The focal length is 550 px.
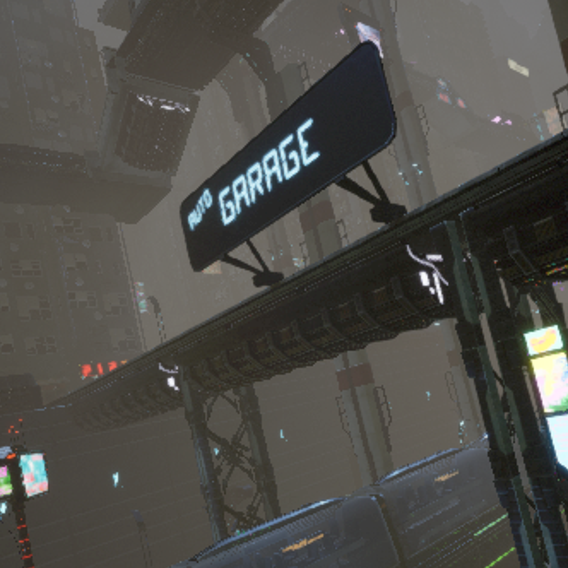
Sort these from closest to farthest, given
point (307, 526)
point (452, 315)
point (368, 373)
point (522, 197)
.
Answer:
point (522, 197), point (452, 315), point (368, 373), point (307, 526)

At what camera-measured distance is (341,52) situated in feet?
184

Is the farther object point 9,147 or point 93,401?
point 9,147

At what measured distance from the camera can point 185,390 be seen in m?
22.2

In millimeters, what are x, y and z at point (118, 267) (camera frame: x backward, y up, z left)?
(-49063, 1007, 13572)

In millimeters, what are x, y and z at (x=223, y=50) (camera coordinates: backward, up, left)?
(-33302, 12813, 3102)

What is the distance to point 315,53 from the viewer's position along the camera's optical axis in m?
55.3

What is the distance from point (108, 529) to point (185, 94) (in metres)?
26.7

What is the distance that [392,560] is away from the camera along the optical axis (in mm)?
19261

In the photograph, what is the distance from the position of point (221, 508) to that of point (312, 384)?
22190 mm

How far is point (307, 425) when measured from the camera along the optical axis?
41046 millimetres

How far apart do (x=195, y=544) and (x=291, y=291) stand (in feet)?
77.5

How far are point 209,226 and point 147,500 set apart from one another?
76.1 feet

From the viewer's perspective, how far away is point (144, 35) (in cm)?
3193

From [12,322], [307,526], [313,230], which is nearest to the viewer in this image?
[313,230]

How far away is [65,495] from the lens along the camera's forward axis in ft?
99.1

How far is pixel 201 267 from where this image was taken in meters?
15.5

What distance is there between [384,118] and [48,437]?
27.3 m

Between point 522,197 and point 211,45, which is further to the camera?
point 211,45

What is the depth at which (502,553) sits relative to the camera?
23225 mm

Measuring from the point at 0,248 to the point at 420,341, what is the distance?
3574 cm

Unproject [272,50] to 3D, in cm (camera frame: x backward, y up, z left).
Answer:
(-5380, 2097, 56)

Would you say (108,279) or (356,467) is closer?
(356,467)
